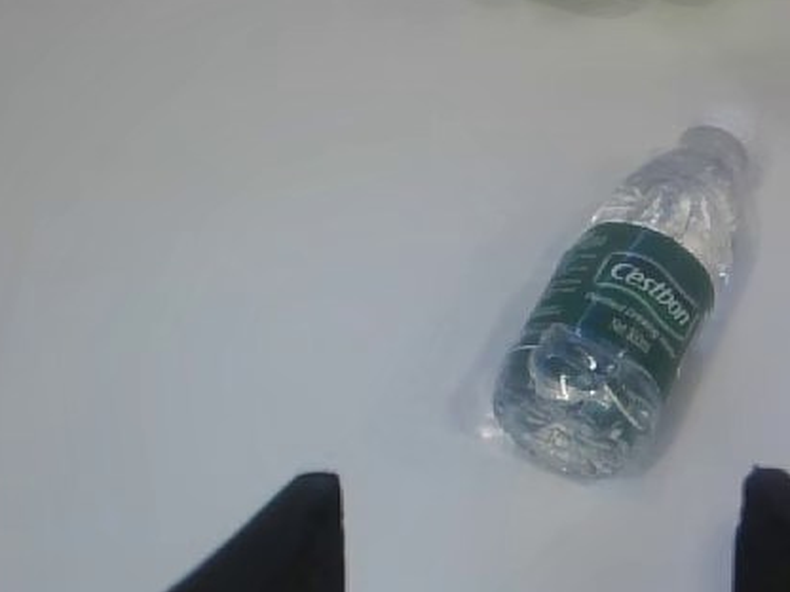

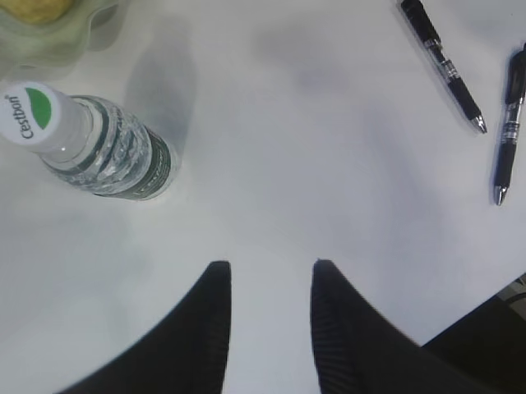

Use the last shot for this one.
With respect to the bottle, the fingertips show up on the right side of the frame.
